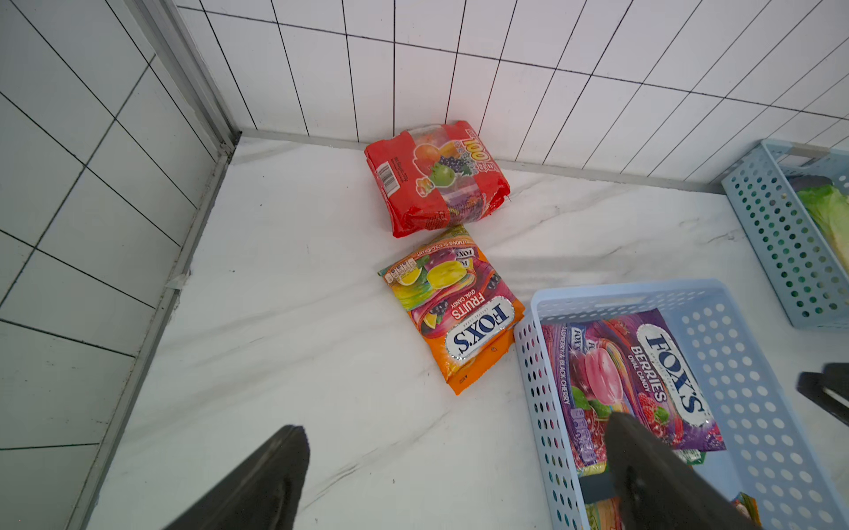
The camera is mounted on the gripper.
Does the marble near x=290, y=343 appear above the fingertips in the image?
Yes.
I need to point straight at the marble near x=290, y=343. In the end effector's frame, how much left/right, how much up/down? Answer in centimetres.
Go 16.0 cm to the left and 12.9 cm down.
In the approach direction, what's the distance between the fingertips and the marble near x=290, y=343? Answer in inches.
Something like 7.5 in.
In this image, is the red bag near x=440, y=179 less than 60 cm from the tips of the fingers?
yes
